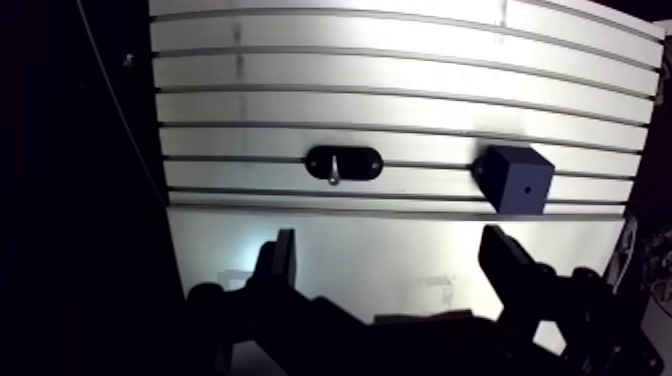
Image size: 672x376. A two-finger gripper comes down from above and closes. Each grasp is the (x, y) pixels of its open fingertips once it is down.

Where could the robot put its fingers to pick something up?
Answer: [[352, 184], [359, 137]]

